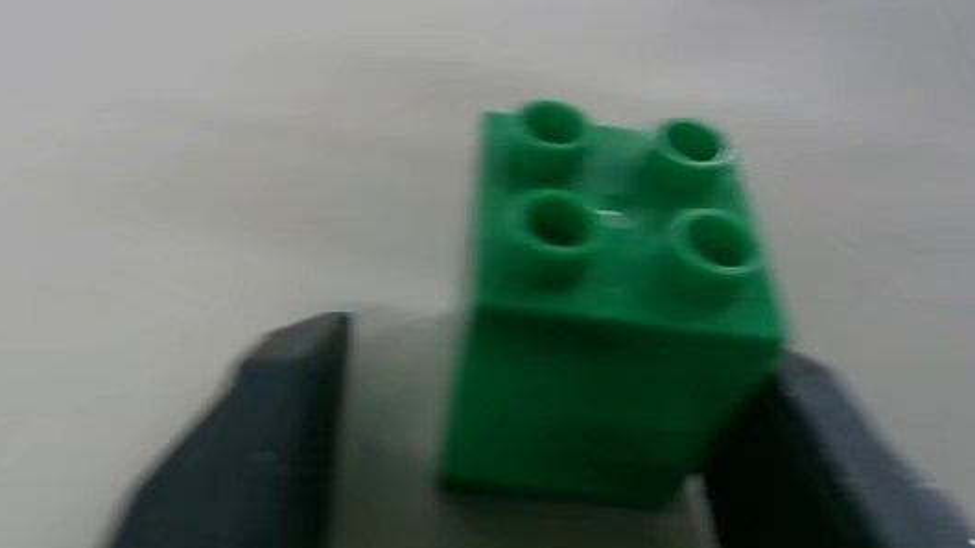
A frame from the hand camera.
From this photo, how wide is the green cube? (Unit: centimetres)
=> 3.1 cm
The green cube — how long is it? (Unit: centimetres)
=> 4.6 cm
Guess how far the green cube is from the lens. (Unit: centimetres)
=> 7.1 cm
